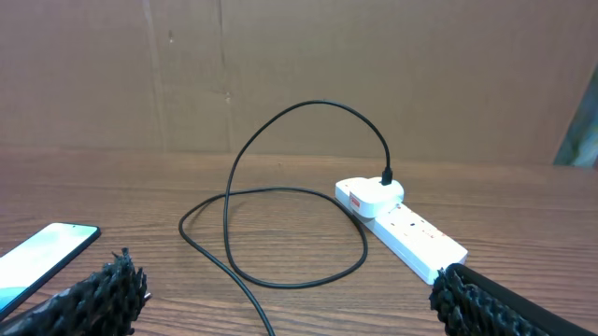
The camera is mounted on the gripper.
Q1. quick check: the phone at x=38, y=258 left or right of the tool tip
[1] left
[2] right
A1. [1] left

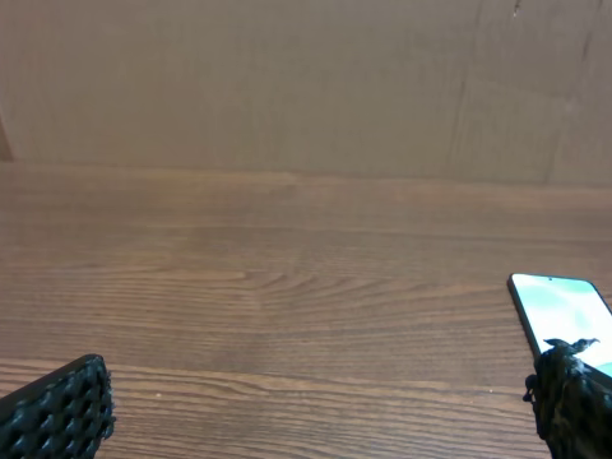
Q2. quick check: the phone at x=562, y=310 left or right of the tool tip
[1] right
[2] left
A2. [1] right

